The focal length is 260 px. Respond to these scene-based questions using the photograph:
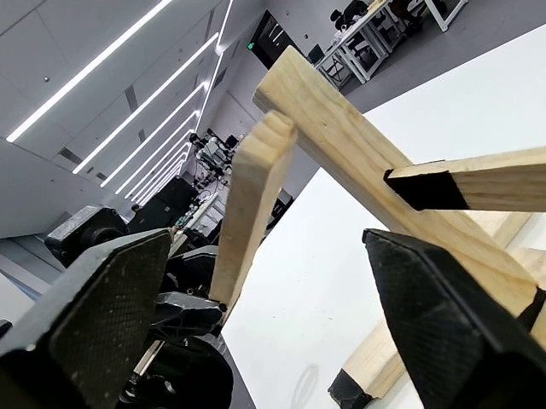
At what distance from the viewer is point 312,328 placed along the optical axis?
13.26 inches

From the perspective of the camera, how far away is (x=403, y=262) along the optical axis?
0.073 metres

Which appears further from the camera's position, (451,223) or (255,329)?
(255,329)

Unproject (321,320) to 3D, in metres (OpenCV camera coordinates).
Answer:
(0.067, 0.128, 0.334)

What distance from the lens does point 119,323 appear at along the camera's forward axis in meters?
0.067

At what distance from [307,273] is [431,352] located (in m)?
0.371

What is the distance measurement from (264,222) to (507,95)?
1.448ft

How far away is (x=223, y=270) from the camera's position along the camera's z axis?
10.4cm

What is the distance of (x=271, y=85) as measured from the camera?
0.494 ft

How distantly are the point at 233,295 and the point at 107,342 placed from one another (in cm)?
6.2

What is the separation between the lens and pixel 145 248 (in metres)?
0.079

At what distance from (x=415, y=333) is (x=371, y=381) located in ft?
0.595

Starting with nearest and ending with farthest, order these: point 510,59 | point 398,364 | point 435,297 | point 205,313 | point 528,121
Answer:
point 435,297, point 205,313, point 398,364, point 528,121, point 510,59

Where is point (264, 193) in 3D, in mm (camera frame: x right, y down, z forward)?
(-1, -7, 68)

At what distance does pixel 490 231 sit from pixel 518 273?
7.7 centimetres

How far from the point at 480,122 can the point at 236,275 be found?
420mm

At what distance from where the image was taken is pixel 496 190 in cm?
10.6

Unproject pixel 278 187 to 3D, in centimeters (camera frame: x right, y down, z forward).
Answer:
(0.3, -1.1, 8.1)

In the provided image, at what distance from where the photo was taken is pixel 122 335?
0.069 m

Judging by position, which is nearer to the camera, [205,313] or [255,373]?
[205,313]

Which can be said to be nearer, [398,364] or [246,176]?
[246,176]

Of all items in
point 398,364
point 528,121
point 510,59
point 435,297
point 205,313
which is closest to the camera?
point 435,297

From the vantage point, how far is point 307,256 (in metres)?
0.468
